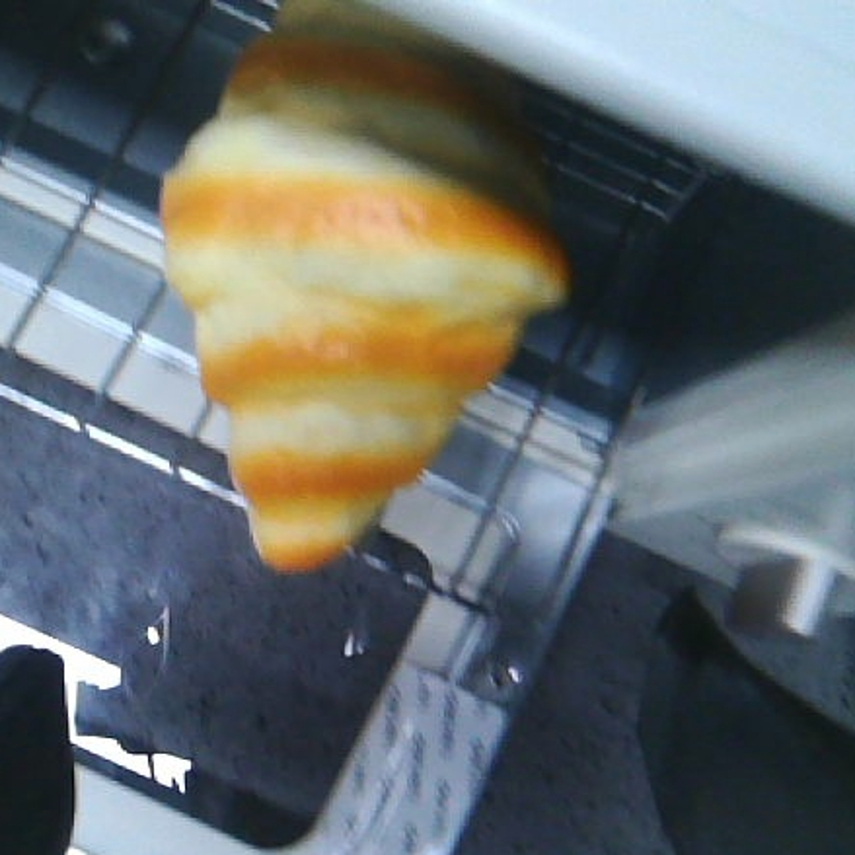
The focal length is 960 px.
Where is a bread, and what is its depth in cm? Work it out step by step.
Position in the image: (363, 254)
Edge pixels: (184, 158), (470, 393)
Apparent span = sqrt((470 - 184)**2 + (393 - 158)**2) = 370 px
Real span ~ 7.3 cm
Distance = focal length * real span / apparent span = 960 * 7.3 / 370 = 18.9 cm
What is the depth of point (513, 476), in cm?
25.5
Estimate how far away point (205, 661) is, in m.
0.27
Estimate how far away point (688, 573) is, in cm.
28.6
